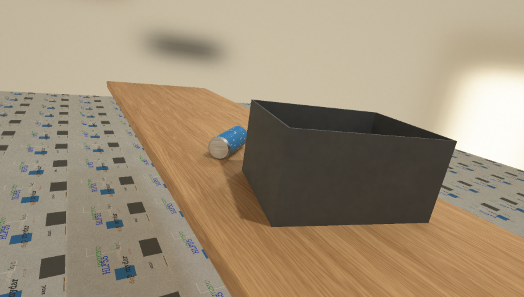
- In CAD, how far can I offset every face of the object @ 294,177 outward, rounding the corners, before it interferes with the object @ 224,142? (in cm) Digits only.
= 5
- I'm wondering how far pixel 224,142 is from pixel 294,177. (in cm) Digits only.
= 27
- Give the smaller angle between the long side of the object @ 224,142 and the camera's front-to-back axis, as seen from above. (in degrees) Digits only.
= 13
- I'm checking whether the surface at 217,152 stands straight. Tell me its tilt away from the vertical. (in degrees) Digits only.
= 0
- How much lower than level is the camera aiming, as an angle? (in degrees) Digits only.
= 17
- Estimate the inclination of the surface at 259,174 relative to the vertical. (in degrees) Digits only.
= 0
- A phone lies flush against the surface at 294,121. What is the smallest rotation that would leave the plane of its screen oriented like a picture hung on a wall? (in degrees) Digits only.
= 0
